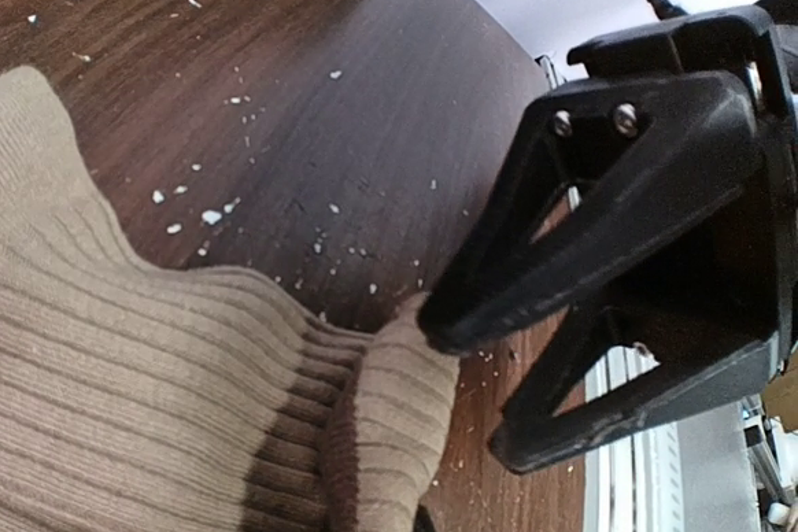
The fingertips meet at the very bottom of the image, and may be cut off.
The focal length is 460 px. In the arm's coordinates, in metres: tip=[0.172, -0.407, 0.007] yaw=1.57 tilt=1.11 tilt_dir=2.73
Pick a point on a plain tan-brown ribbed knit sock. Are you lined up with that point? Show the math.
Plain tan-brown ribbed knit sock: pixel (126, 413)
Going straight down, the gripper lands at: (376, 524)
Gap right in the picture ≈ -0.055 m
Gap up in the picture ≈ 0.016 m
Picture right, in the arm's axes = (cos(yaw), sin(yaw)) = (cos(1.57), sin(1.57)) = (0.001, 1.000)
Picture up, in the arm's axes = (-sin(yaw), cos(yaw)) = (-1.000, 0.001)
Move = gap right × picture right + gap up × picture up = -0.055 × (0.001, 1.000) + 0.016 × (-1.000, 0.001) = (-0.016, -0.055) m
Goal = tip + move = (0.172, -0.407) + (-0.016, -0.055) = (0.156, -0.462) m
Distance to move = √((-0.016)² + (-0.055)²) = 0.057 m
Lined up (within 0.02 m)? 0.057 ≥ 0.02, so no
